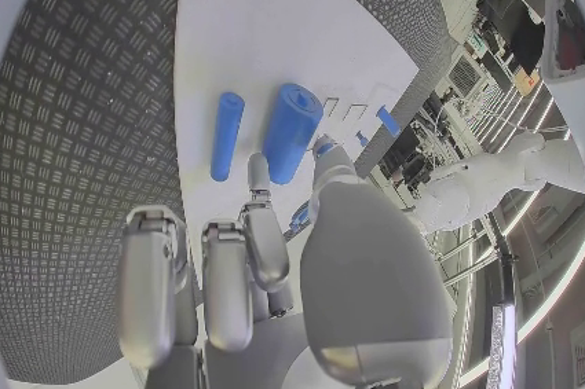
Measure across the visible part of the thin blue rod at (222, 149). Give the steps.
Real size: about 4.9 cm
Opposite edges: (216, 180), (233, 94)
Size in pixels = sqrt((233 - 216)^2 + (180 - 94)^2) = 88 px
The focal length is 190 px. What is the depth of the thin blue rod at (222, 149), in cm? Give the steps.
Depth = focal length * real size / size in pixels = 190 * 4.9 / 88 = 10.6 cm
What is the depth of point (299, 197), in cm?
32.9
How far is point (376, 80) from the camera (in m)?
0.202
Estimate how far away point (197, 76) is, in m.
0.078
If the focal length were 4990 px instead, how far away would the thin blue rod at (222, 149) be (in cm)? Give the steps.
Depth = focal length * real size / size in pixels = 4990 * 4.9 / 88 = 277.9 cm
